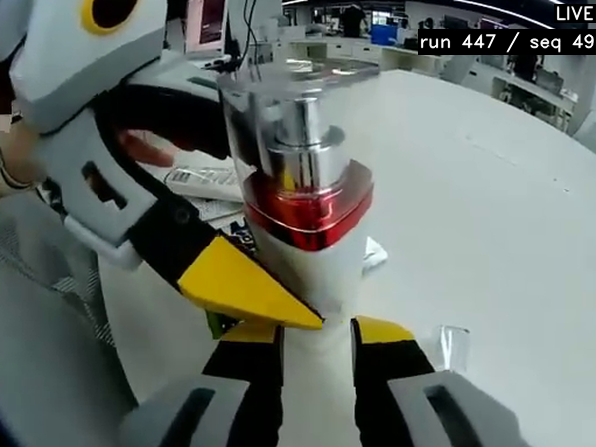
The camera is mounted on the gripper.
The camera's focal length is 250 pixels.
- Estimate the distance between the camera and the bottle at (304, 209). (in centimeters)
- 6.9 cm.
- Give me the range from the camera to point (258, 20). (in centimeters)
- 292.4 cm.
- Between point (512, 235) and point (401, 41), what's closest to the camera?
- Point (512, 235).
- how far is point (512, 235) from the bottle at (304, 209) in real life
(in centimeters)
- 27.2 cm.
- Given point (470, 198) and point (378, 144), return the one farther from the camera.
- Point (378, 144).
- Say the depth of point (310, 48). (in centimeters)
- 297.5 cm.
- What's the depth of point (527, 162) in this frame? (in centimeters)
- 30.0 cm.
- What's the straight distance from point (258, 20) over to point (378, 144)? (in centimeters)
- 410.9 cm.
